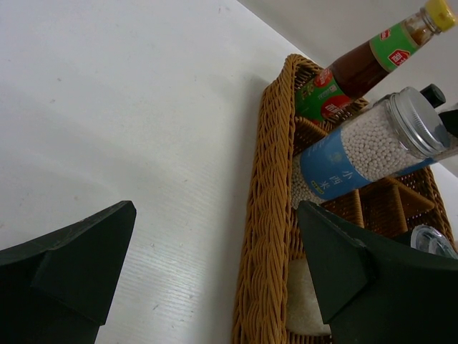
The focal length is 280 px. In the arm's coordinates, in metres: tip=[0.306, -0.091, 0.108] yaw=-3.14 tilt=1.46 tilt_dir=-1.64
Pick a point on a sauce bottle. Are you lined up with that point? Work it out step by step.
Sauce bottle: pixel (363, 67)
Going straight down, the gripper lands at: (152, 252)
Gap right in the picture: about 0.157 m
Gap up in the picture: about 0.187 m
Picture right, in the arm's axes = (cos(yaw), sin(yaw)) = (cos(-3.14), sin(-3.14)) = (-1.000, -0.002)
Picture up, in the arm's axes = (-sin(yaw), cos(yaw)) = (0.002, -1.000)
Move = gap right * picture right + gap up * picture up = 0.157 * (-1.000, -0.002) + 0.187 * (0.002, -1.000) = (-0.157, -0.187) m
Goal = tip + move = (0.306, -0.091) + (-0.157, -0.187) = (0.149, -0.278) m
Distance to move = sqrt((-0.157)^2 + (-0.187)^2) = 0.244 m
Lined up (within 0.02 m)? 0.244 >= 0.02, so no
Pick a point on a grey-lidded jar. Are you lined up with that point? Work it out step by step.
Grey-lidded jar: pixel (399, 132)
Going straight down, the gripper lands at: (152, 252)
Gap right in the picture: about 0.130 m
Gap up in the picture: about 0.073 m
Picture right, in the arm's axes = (cos(yaw), sin(yaw)) = (cos(-3.14), sin(-3.14)) = (-1.000, -0.002)
Picture up, in the arm's axes = (-sin(yaw), cos(yaw)) = (0.002, -1.000)
Move = gap right * picture right + gap up * picture up = 0.130 * (-1.000, -0.002) + 0.073 * (0.002, -1.000) = (-0.130, -0.073) m
Goal = tip + move = (0.306, -0.091) + (-0.130, -0.073) = (0.176, -0.164) m
Distance to move = sqrt((-0.130)^2 + (-0.073)^2) = 0.149 m
Lined up (within 0.02 m)? 0.149 >= 0.02, so no
